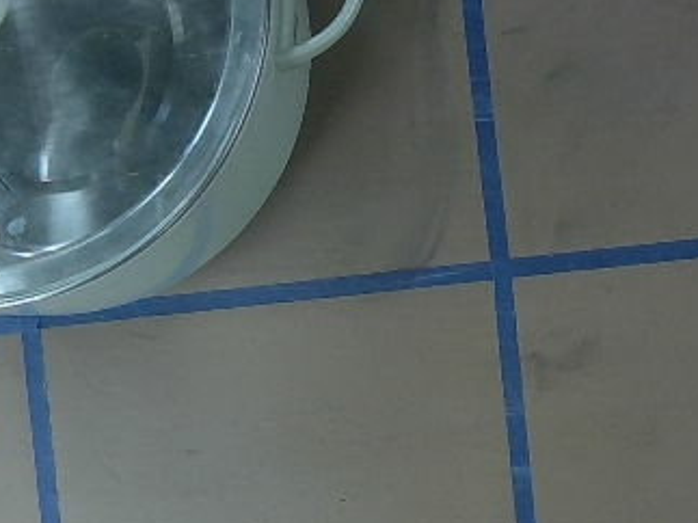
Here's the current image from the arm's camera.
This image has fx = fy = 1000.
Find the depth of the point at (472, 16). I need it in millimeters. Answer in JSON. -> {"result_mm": 507}
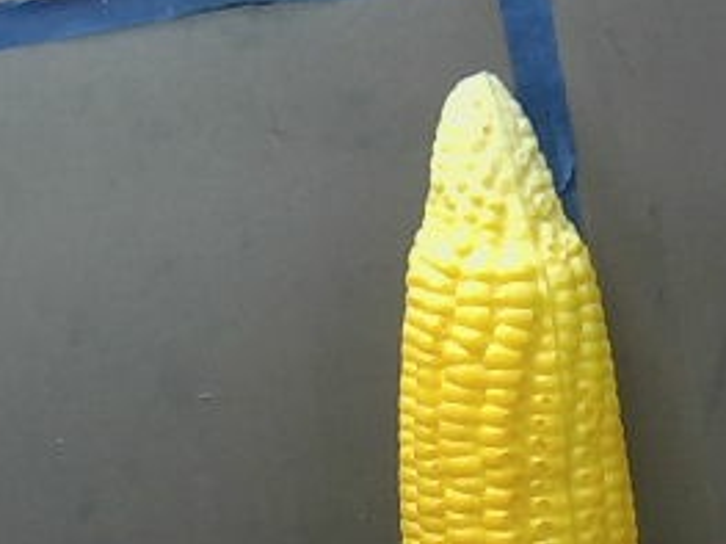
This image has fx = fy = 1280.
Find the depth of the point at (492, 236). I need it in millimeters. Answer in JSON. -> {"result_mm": 242}
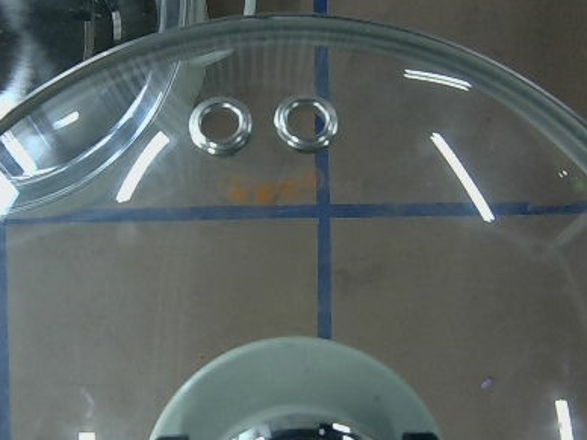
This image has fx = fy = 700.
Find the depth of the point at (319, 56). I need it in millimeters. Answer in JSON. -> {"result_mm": 212}
